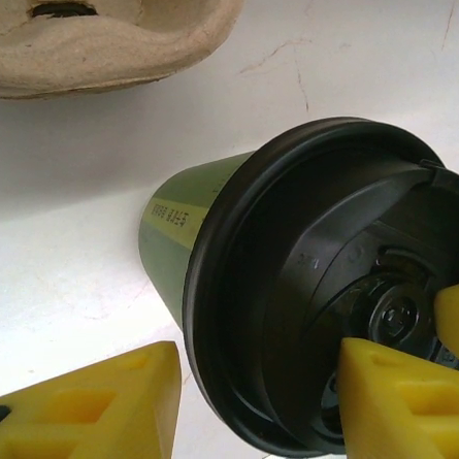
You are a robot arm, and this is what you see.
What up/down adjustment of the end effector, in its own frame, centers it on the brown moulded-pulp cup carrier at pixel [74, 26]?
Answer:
up by 2.7 inches
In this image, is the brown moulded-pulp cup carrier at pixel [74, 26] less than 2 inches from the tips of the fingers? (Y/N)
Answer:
N
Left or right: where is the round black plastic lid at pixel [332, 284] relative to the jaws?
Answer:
right
